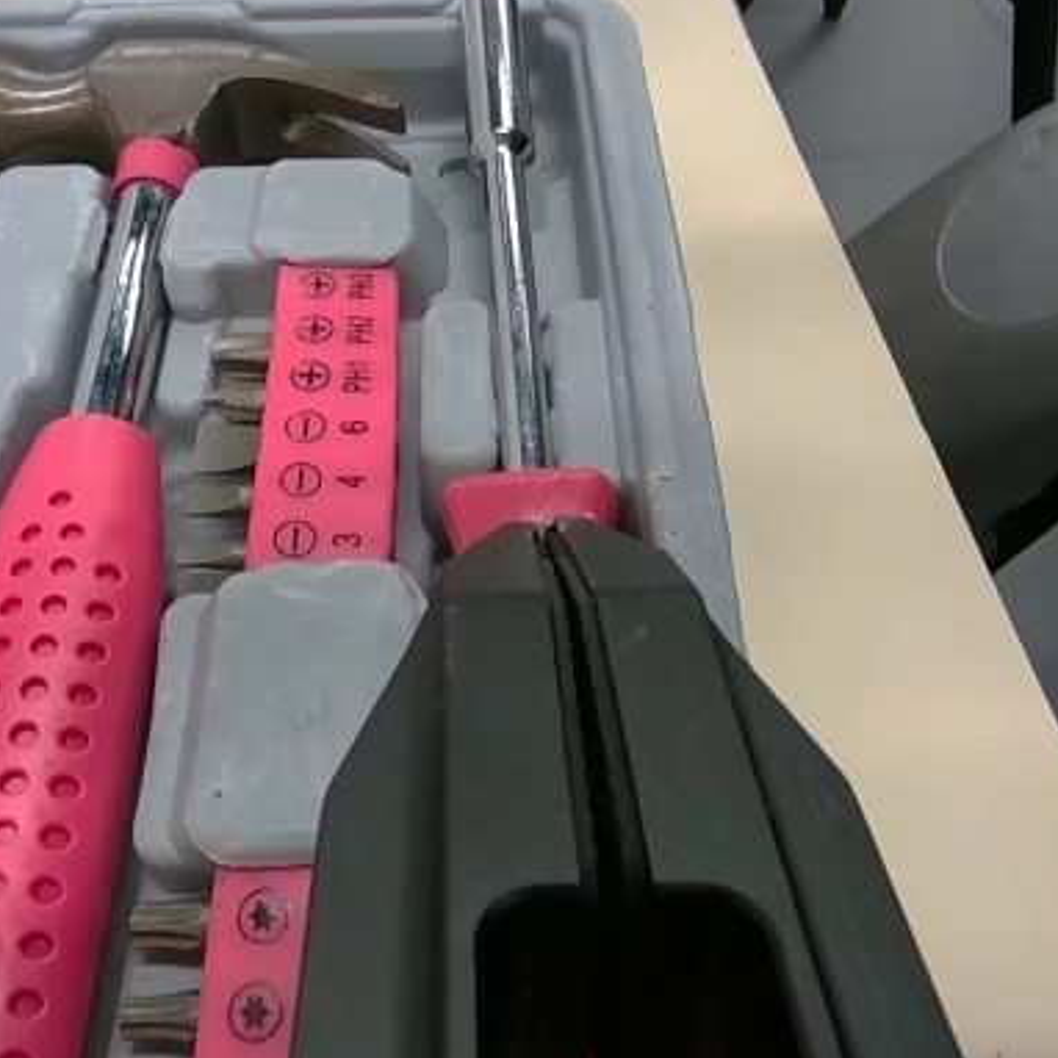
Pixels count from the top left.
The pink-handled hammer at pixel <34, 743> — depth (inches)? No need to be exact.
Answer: 4in
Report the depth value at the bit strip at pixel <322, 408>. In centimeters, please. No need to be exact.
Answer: 12cm
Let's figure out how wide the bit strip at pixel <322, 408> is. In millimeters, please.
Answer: 14mm
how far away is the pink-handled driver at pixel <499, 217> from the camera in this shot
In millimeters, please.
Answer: 140mm
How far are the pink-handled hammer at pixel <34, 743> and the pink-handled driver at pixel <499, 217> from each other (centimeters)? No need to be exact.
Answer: 8cm
